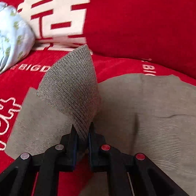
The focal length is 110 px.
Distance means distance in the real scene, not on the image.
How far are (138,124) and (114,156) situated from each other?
0.101 metres

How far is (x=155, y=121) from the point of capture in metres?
0.160

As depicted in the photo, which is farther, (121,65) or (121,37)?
(121,65)

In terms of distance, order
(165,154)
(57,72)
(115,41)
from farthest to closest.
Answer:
(115,41)
(165,154)
(57,72)

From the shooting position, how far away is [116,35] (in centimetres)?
25.8

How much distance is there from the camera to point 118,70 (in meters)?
0.276

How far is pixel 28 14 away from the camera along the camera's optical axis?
28.1 centimetres

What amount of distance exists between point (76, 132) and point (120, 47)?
269 mm

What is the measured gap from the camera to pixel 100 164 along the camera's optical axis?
0.068 metres

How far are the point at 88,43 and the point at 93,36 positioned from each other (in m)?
0.029

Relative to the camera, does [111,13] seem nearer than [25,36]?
Yes

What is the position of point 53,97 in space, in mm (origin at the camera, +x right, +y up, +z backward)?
(-40, 1, -98)

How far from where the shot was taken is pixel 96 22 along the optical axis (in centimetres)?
25.2

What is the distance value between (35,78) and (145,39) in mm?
299

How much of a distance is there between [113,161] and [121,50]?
29.4cm

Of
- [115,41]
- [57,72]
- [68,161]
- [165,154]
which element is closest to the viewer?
[68,161]

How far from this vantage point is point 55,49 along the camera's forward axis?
359 millimetres

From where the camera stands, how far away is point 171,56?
0.234m

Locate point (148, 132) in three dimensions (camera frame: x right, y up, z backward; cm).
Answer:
(7.6, -5.0, -14.8)

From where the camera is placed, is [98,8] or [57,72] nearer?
[57,72]

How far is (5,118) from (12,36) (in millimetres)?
264

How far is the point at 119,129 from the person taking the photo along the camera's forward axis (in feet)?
0.502

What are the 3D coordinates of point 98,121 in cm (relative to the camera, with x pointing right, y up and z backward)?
(0.1, -3.4, -16.4)
